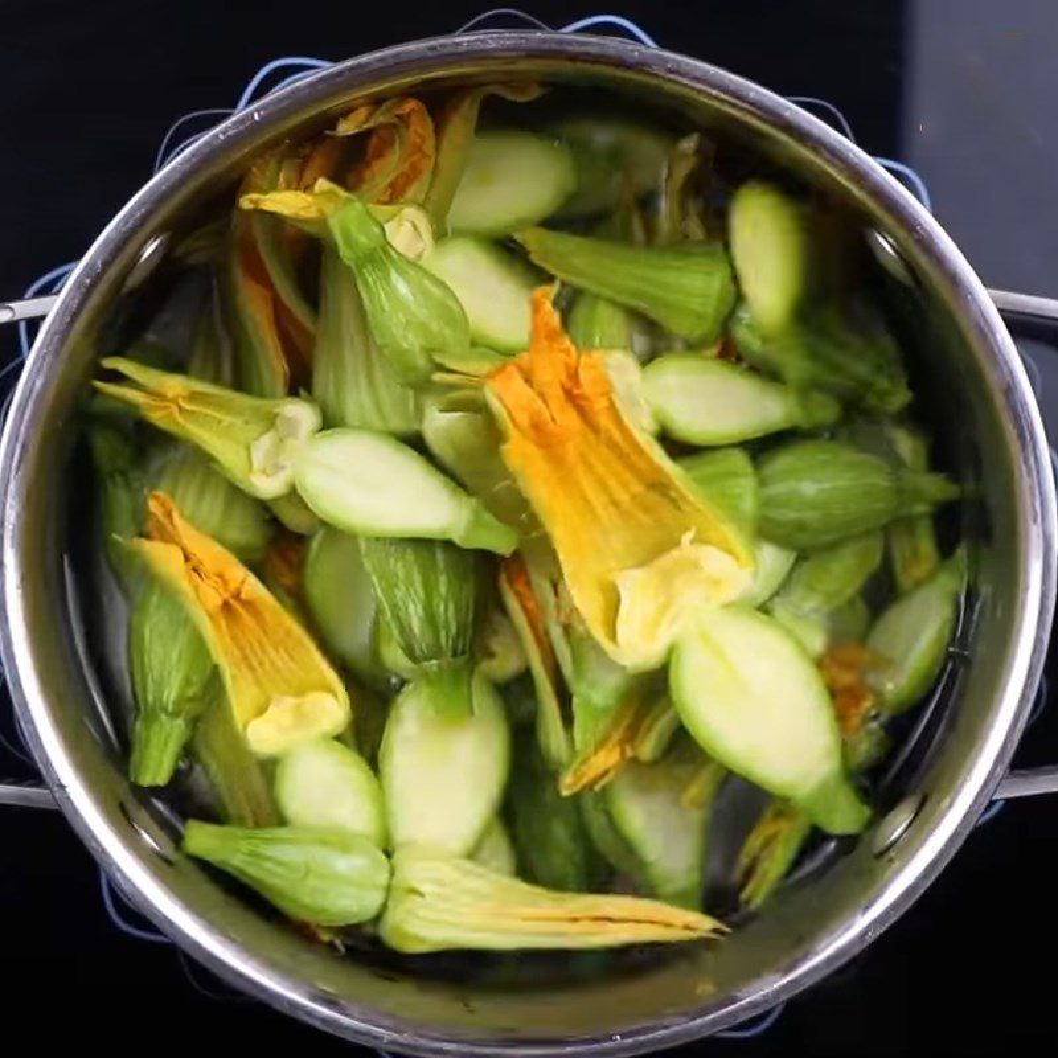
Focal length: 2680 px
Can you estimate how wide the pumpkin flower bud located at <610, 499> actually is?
0.028 m
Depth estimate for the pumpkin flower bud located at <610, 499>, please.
0.535 m
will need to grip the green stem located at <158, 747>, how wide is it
0.011 m
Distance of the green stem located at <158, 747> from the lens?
0.565 m
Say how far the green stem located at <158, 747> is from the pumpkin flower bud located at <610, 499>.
0.112 m
